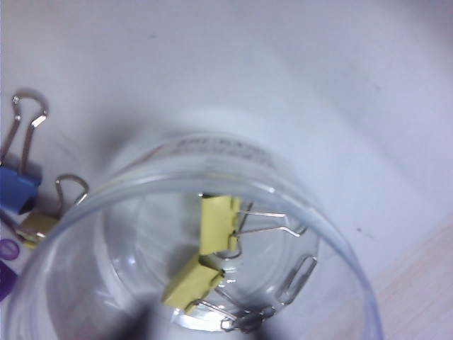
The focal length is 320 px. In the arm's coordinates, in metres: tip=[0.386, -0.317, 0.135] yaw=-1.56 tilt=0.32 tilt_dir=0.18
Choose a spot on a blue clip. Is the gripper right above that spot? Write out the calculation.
Blue clip: pixel (18, 185)
Spot straight below the gripper: (216, 241)
Error right in the picture ~ -0.083 m
Error up in the picture ~ 0.022 m
Picture right, in the arm's axes = (cos(yaw), sin(yaw)) = (cos(-1.56), sin(-1.56)) = (0.011, -1.000)
Picture up, in the arm's axes = (-sin(yaw), cos(yaw)) = (1.000, 0.011)
Move = error right * picture right + error up * picture up = -0.083 * (0.011, -1.000) + 0.022 * (1.000, 0.011) = (0.021, 0.083) m
New position = tip + move = (0.386, -0.317) + (0.021, 0.083) = (0.407, -0.234) m
Length of the move = sqrt(0.021**2 + 0.083**2) = 0.086 m
Lined up (within 0.02 m)? 0.086 >= 0.02, so no
